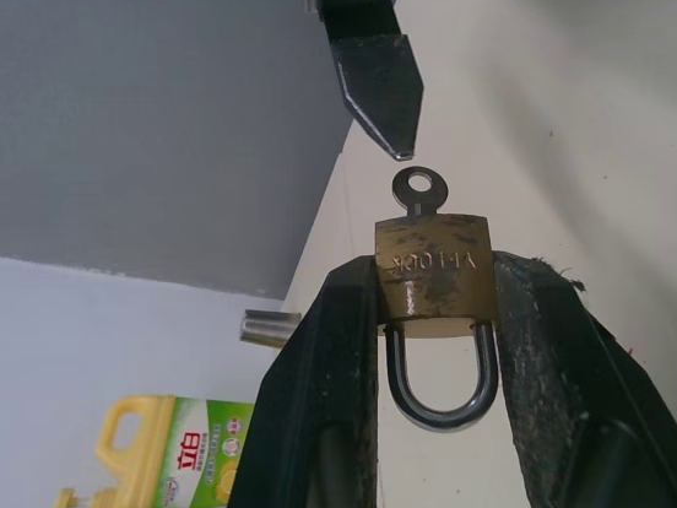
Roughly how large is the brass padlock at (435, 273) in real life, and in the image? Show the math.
True size ≈ 6.0 cm
Endpoints: (427, 168), (447, 429)
Apparent size = √((447 − 427)² + (429 − 168)²) = 262 px
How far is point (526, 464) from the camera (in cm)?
7.6
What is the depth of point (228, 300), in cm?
85.2
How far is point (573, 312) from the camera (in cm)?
7.1
